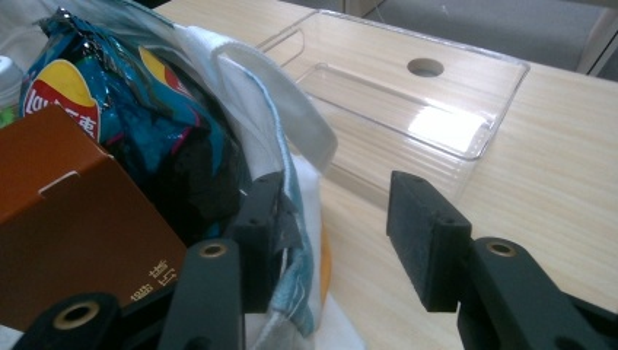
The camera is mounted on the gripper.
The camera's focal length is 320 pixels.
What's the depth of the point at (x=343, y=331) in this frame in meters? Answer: 0.235 metres.
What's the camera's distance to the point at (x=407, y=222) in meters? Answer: 0.086 metres.
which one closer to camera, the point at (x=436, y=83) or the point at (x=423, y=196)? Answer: The point at (x=423, y=196).
